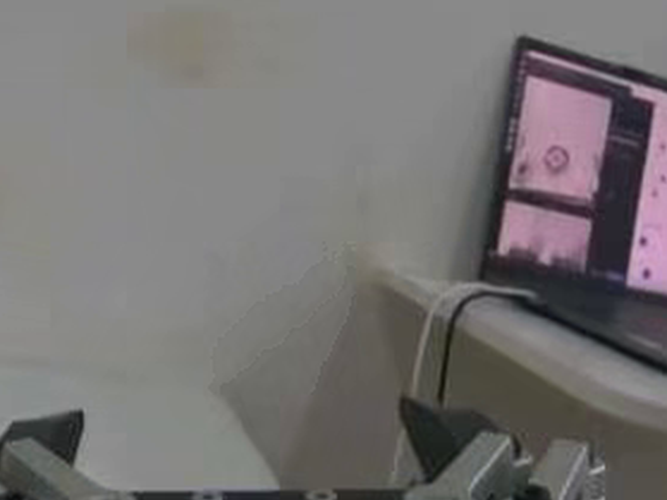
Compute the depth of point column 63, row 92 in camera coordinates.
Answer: Maybe 67.2 cm.
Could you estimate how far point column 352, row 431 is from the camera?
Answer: Its depth is about 85.4 cm.
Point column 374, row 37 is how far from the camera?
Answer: I'd estimate 78.3 cm.
